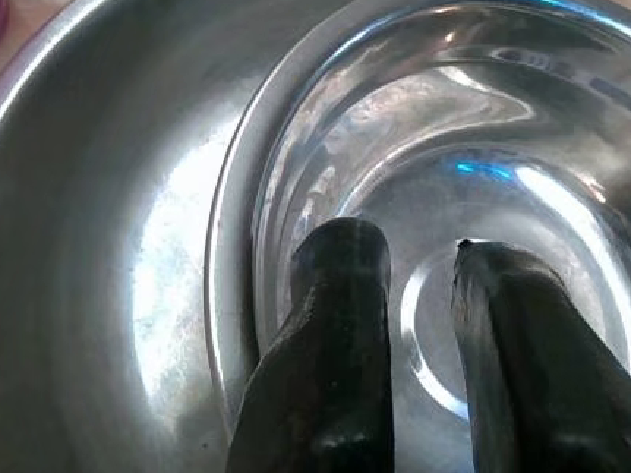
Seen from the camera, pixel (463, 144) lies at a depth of 15.5 centimeters.
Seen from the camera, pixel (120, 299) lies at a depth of 12.9 centimeters.
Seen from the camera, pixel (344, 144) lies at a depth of 14.3 centimeters.
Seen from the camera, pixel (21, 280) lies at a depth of 11.6 centimeters.
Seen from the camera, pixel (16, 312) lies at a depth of 11.4 centimeters.
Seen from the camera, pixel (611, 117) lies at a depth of 15.0 centimeters.
